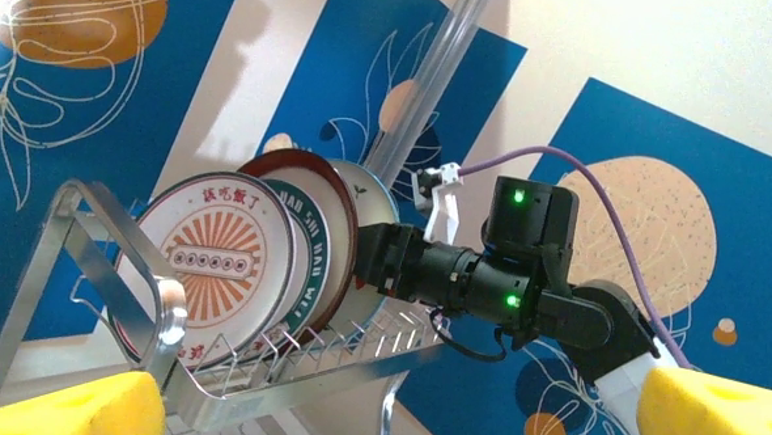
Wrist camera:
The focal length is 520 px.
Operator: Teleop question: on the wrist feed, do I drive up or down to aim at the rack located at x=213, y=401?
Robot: It has to go down to point at the rack located at x=213, y=401.
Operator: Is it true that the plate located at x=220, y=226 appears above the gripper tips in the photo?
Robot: Yes.
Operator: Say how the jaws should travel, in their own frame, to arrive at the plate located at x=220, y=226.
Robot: Using the gripper's own axes, the move from the fingertips to the plate located at x=220, y=226 is 15.6 centimeters left, 14.5 centimeters down and 33.7 centimeters forward.
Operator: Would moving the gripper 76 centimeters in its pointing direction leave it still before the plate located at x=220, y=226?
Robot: no
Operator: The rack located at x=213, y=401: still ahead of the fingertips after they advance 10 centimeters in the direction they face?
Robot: yes
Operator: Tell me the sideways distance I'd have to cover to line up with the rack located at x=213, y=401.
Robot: Approximately 12.1 centimeters left.
